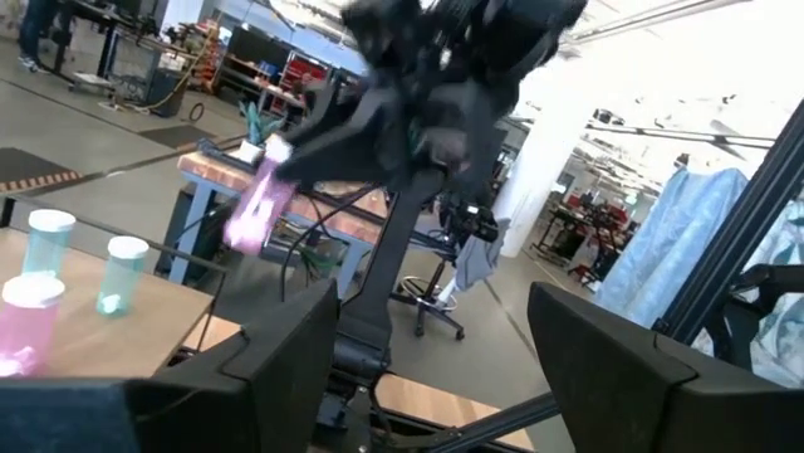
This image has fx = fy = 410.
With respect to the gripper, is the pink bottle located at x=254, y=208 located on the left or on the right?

left

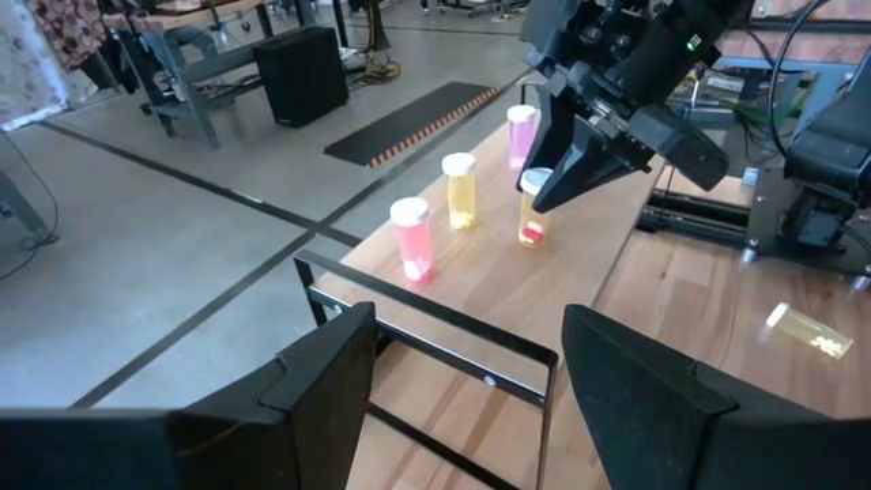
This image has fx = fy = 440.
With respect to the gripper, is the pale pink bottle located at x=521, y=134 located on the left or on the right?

right

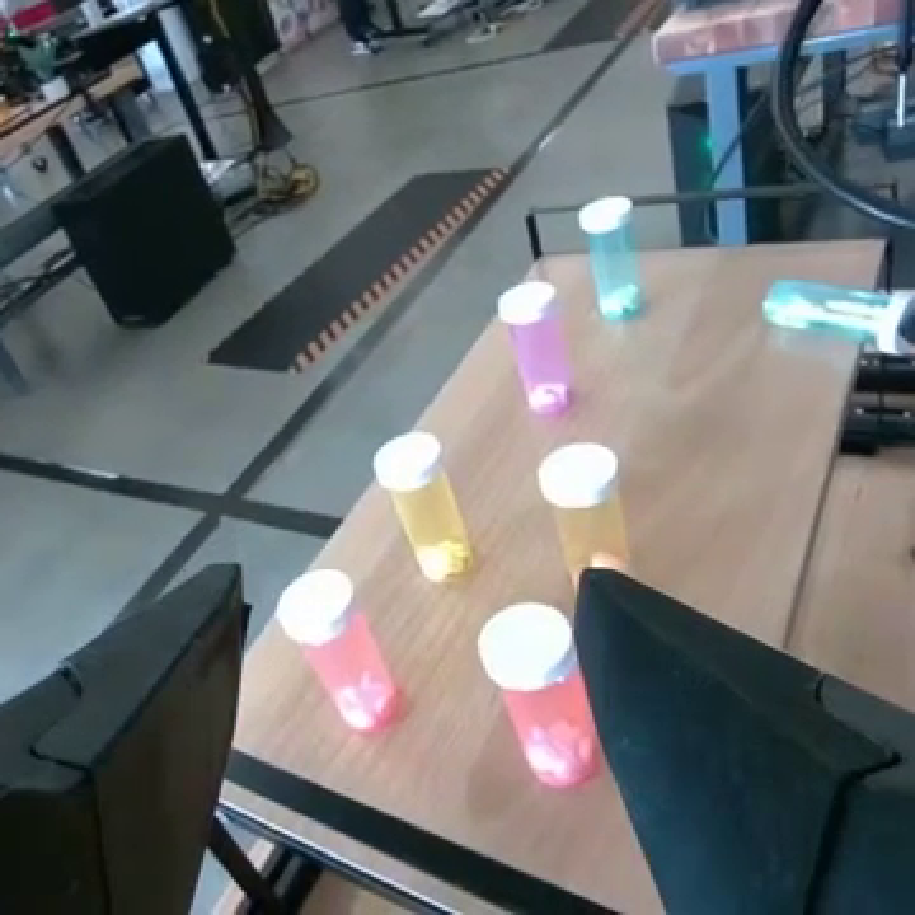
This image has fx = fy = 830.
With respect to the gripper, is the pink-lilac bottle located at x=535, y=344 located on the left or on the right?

right

